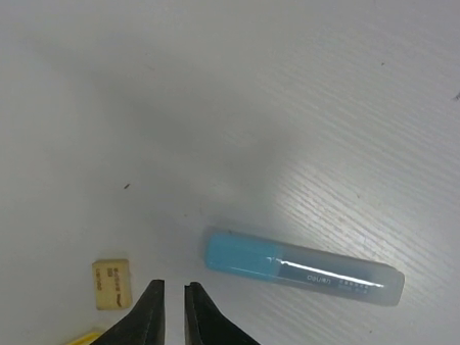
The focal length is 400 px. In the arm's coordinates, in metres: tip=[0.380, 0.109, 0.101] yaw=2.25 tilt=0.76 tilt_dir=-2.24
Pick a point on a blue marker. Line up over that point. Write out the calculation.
Blue marker: pixel (245, 256)
Where the gripper would land: (208, 247)
Error right in the picture ≈ 0.023 m
Error up in the picture ≈ -0.005 m
Picture right, in the arm's axes = (cos(yaw), sin(yaw)) = (cos(2.25), sin(2.25)) = (-0.628, 0.778)
Picture up, in the arm's axes = (-sin(yaw), cos(yaw)) = (-0.778, -0.628)
Move = error right × picture right + error up × picture up = 0.023 × (-0.628, 0.778) + (-0.005) × (-0.778, -0.628) = (-0.011, 0.021) m
Goal = tip + move = (0.380, 0.109) + (-0.011, 0.021) = (0.369, 0.130) m
Length of the move = √((-0.011)² + 0.021²) = 0.024 m
Lined up before moving (within 0.02 m)? 0.024 ≥ 0.02, so no
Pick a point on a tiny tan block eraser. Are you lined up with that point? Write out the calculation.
Tiny tan block eraser: pixel (110, 273)
Where the gripper would land: (208, 247)
Error right in the picture ≈ -0.066 m
Error up in the picture ≈ -0.019 m
Picture right, in the arm's axes = (cos(yaw), sin(yaw)) = (cos(2.25), sin(2.25)) = (-0.628, 0.778)
Picture up, in the arm's axes = (-sin(yaw), cos(yaw)) = (-0.778, -0.628)
Move = error right × picture right + error up × picture up = -0.066 × (-0.628, 0.778) + (-0.019) × (-0.778, -0.628) = (0.056, -0.039) m
Goal = tip + move = (0.380, 0.109) + (0.056, -0.039) = (0.436, 0.070) m
Length of the move = √(0.056² + (-0.039)²) = 0.068 m
Lined up (within 0.02 m)? 0.068 ≥ 0.02, so no
